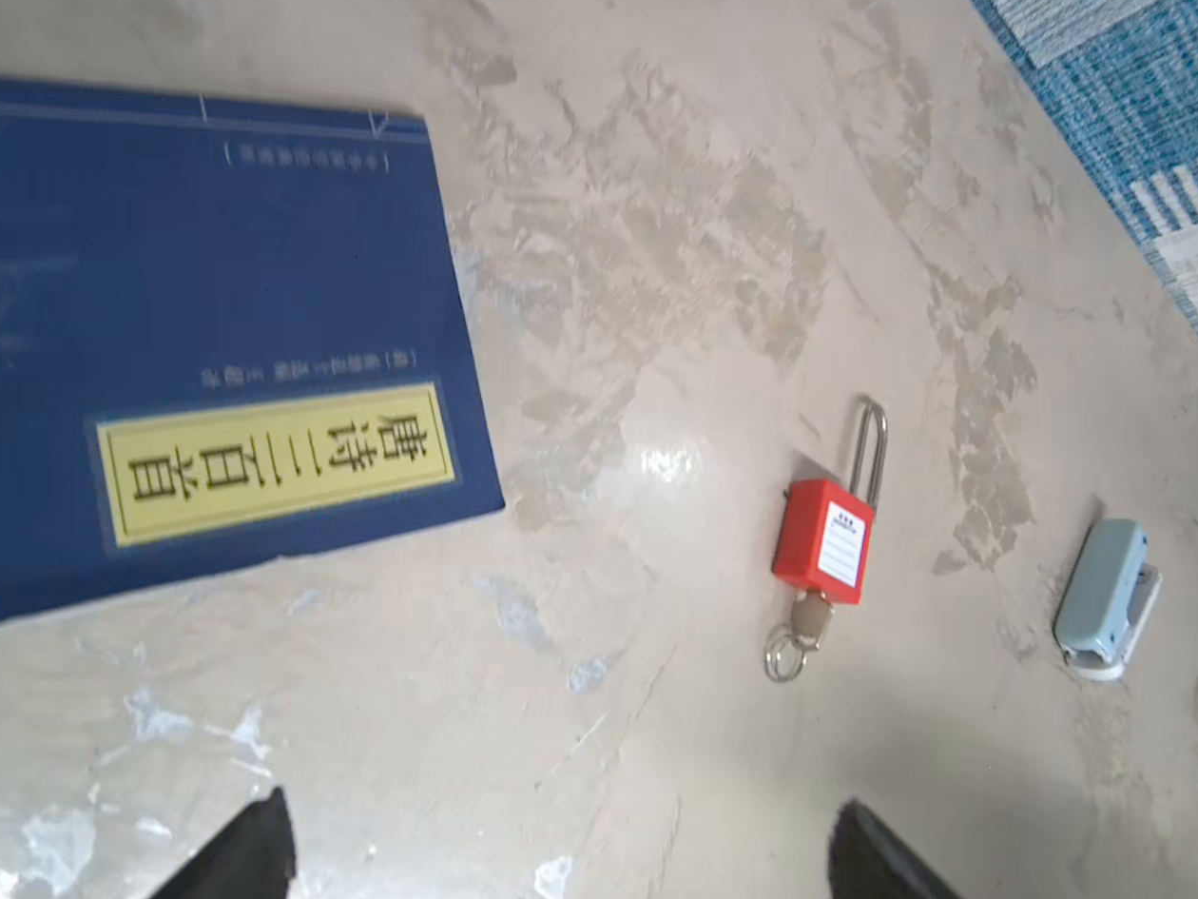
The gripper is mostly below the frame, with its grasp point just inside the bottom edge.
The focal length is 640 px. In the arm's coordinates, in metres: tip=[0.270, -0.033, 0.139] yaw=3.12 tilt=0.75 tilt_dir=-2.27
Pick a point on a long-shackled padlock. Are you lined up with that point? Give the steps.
Long-shackled padlock: at (820, 561)
Where the gripper would land if lowered vertically: (349, 685)
Offset right in the picture ~ 0.197 m
Offset up in the picture ~ 0.033 m
Picture right, in the arm's axes = (cos(yaw), sin(yaw)) = (cos(3.12), sin(3.12)) = (-1.000, 0.022)
Picture up, in the arm's axes = (-sin(yaw), cos(yaw)) = (-0.022, -1.000)
Move = offset right * picture right + offset up * picture up = 0.197 * (-1.000, 0.022) + 0.033 * (-0.022, -1.000) = (-0.198, -0.029) m
Target = tip + move = (0.270, -0.033) + (-0.198, -0.029) = (0.072, -0.062) m
Distance to move = sqrt((-0.198)**2 + (-0.029)**2) = 0.200 m
Lined up (within 0.02 m)? 0.200 >= 0.02, so no
